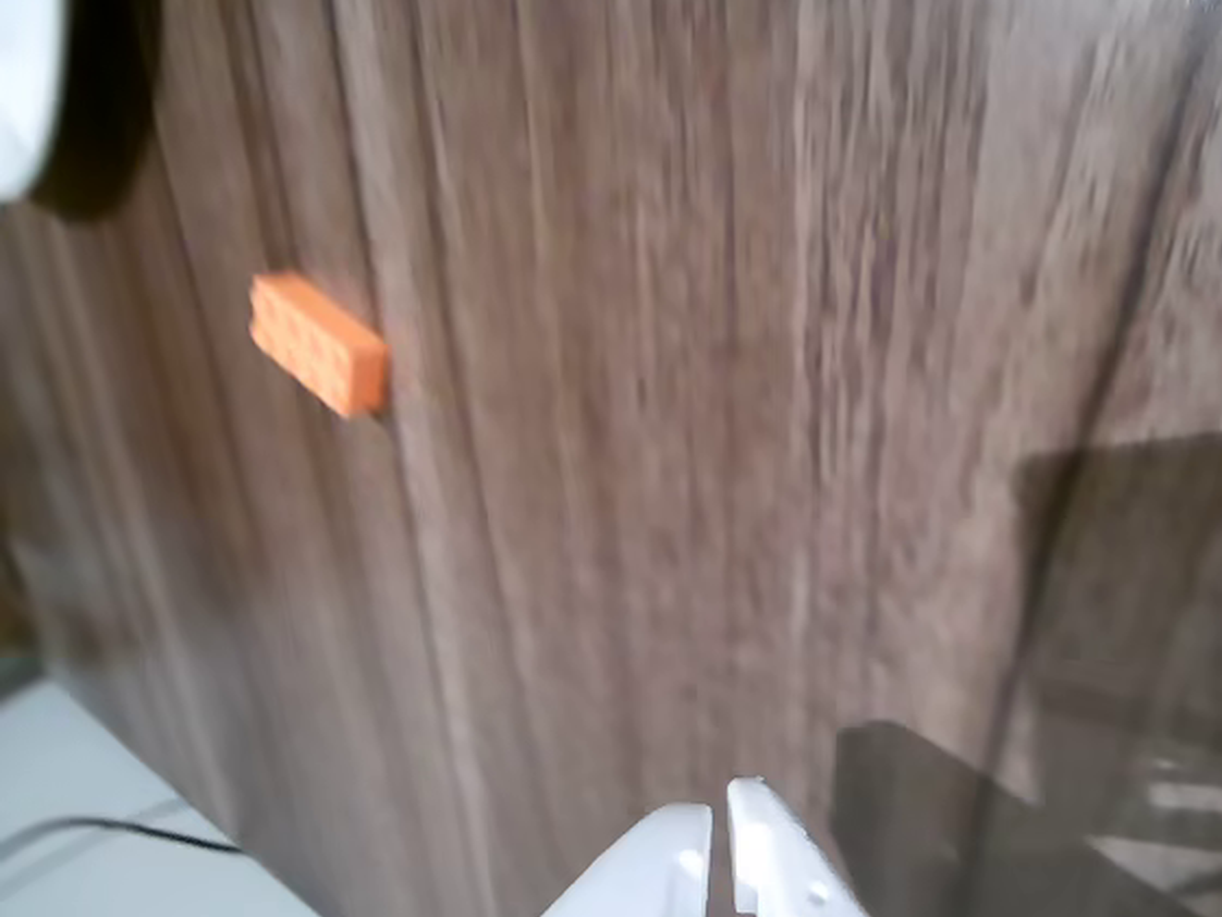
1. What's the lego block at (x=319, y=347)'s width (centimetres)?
Looks like 2.0cm.
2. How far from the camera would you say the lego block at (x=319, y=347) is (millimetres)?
It's about 169mm away.
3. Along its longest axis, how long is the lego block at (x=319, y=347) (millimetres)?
Best guess, 41mm.
